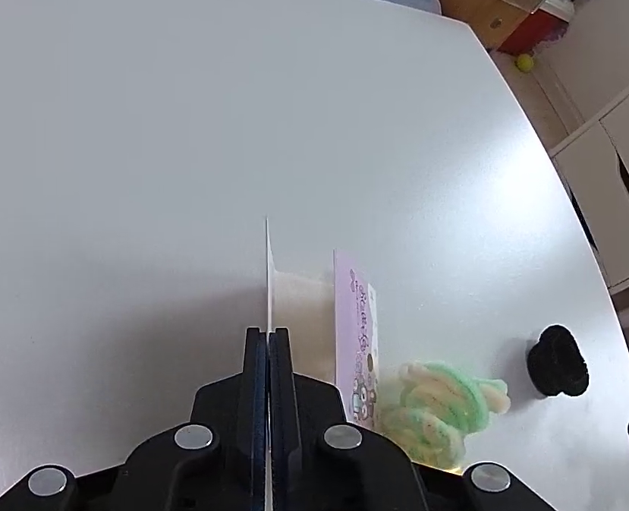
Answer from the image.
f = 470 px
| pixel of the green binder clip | Not in this picture |
| white table (x, y) | (187,111) |
| distance from camera to point (144,503) | 6.2 centimeters |
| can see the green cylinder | NO |
| point (463,489) → point (290,318) length | 8.0 centimeters |
